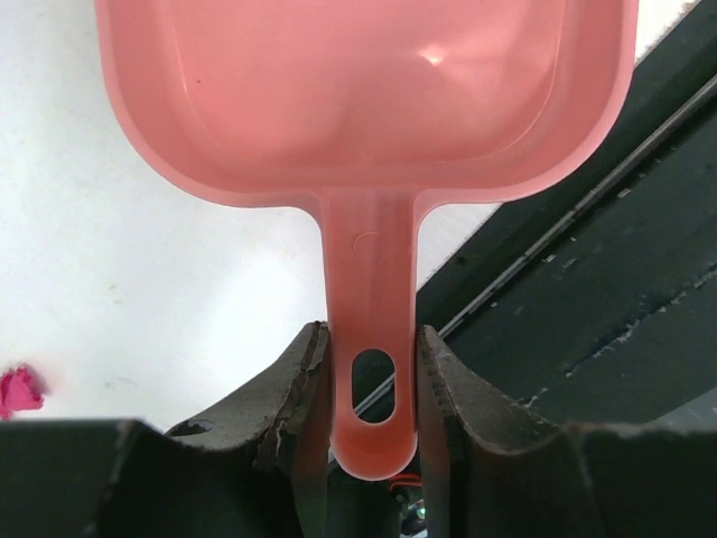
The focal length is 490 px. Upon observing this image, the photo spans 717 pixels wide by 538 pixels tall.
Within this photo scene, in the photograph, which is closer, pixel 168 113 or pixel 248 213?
pixel 168 113

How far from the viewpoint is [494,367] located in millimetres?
283

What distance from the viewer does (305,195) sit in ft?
0.410

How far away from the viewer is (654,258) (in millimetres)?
222

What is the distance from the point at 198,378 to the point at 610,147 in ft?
0.942

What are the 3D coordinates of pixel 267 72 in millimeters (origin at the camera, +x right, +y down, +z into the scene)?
(-27, -60, 151)

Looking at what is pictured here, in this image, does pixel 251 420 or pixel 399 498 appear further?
pixel 399 498

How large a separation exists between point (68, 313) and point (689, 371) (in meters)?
0.378

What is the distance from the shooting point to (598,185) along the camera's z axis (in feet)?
0.711

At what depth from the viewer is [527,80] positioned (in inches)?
5.57

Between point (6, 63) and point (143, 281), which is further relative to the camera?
point (143, 281)

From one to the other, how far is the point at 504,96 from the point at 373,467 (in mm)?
115

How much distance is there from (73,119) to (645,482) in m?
0.277

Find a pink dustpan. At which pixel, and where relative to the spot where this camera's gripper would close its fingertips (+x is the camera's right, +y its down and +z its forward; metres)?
(371, 90), offset (-0.004, -0.075, 0.002)

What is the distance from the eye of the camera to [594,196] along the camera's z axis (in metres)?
0.219

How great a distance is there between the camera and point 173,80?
142 mm

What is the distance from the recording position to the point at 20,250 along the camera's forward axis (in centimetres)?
30.4

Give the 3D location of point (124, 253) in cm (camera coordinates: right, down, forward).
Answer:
(-13.3, -0.8, 28.9)
